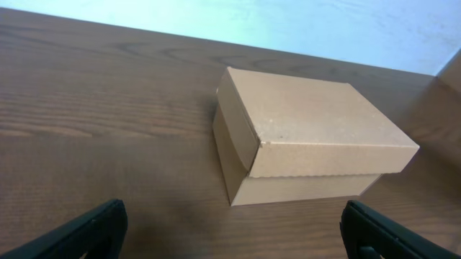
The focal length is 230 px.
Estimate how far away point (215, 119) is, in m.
0.337
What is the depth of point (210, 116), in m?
0.372
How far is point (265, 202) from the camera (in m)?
0.278
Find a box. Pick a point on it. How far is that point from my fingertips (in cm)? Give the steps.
Where the fingertips would meet: at (229, 212), depth ≈ 9.5 cm
Box: at (310, 144), depth ≈ 20.7 cm
Ahead = object depth − fingertip depth = 20.7 − 9.5 = 11.2 cm
Right of the fingertips ≈ 7.0 cm
Down from the fingertips ≈ -2.1 cm
Distance = √(ahead² + right² + down²) = √(11.2² + 7.0² + (-2.1)²) = 13.4 cm
